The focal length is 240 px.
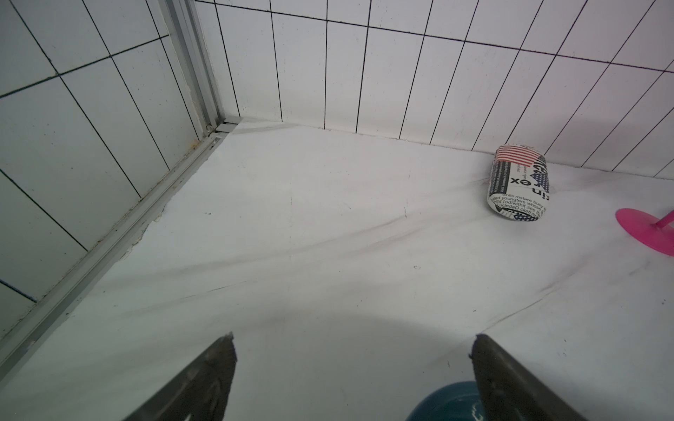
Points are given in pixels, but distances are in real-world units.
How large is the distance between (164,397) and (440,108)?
1.421 feet

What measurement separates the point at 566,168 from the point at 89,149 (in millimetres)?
633

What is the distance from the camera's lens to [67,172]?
224 millimetres

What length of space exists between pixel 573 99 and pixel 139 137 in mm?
610

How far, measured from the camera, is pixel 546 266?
243mm

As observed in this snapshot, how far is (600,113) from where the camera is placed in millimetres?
370

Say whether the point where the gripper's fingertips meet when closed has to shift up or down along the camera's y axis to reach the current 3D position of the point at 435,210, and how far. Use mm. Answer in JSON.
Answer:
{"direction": "up", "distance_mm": 52}

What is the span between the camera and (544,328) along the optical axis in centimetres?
19.8

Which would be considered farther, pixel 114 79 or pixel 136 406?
pixel 114 79

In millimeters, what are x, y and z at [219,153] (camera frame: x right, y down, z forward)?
(-178, -75, 326)

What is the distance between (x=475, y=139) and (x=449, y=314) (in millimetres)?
321

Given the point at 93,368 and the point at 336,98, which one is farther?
the point at 336,98

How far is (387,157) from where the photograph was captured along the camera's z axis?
0.35 meters

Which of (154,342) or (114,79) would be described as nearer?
(154,342)

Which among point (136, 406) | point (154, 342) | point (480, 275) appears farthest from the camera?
point (480, 275)

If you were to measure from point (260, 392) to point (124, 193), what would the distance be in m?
0.27

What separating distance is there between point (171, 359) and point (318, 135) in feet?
1.00

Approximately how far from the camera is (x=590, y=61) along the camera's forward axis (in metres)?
0.33

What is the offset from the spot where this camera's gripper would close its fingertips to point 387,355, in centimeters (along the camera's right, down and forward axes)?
(2.8, 4.8, 7.8)

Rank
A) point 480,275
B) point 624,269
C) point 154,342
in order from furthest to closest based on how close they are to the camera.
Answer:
point 624,269, point 480,275, point 154,342

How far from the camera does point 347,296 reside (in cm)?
20.0

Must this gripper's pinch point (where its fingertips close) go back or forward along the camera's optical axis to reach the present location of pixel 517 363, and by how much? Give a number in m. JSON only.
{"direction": "back", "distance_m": 0.019}

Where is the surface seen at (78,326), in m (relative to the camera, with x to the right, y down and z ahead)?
(-0.190, 0.076, 0.166)

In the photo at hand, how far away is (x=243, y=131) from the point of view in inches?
14.29

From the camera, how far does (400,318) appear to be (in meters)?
0.19

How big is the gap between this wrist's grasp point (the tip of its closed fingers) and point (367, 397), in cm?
8.9

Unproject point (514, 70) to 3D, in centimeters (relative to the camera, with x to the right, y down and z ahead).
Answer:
(24.2, -19.3, 34.5)
